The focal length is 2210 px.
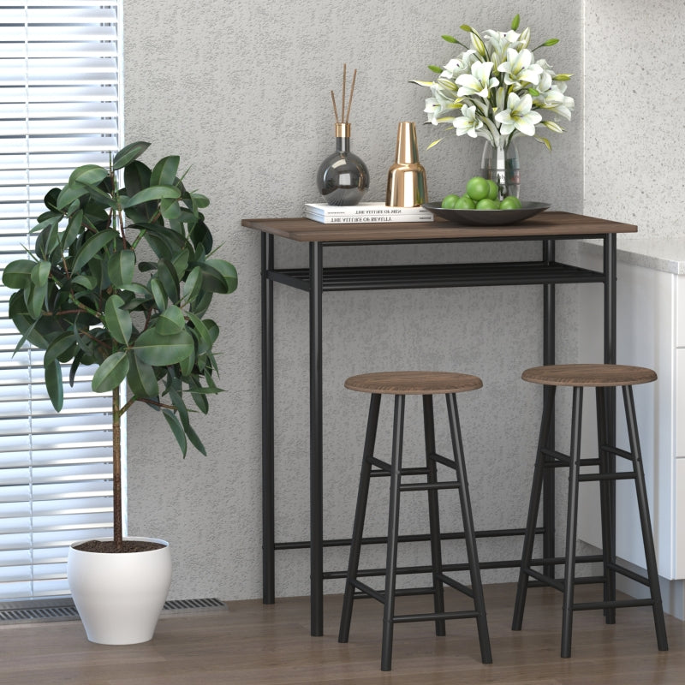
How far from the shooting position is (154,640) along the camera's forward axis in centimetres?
545

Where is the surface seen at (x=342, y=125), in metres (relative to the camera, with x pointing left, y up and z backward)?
(0.00, 0.57, -5.84)

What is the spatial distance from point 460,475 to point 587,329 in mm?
1390

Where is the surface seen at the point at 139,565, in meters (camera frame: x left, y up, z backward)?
(0.49, -0.53, -5.28)

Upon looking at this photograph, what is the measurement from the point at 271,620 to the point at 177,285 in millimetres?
1038

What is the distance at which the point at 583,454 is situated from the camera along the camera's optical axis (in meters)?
6.34

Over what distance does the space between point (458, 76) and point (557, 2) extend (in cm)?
56

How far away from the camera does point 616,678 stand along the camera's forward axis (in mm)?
4946

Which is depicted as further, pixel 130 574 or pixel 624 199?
pixel 624 199

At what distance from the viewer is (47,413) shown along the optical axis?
5.92 meters

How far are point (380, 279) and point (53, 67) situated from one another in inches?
41.6

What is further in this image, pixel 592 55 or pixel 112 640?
pixel 592 55

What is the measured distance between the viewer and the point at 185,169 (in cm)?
589

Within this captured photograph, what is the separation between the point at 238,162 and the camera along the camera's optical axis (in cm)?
596

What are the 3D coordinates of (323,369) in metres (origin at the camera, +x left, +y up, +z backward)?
(0.05, -0.07, -6.13)

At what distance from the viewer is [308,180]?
19.9 feet

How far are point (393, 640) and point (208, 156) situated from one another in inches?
55.4

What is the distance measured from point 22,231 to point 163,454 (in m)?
0.71

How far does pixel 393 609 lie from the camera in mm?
4967

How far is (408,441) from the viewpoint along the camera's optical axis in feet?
20.6
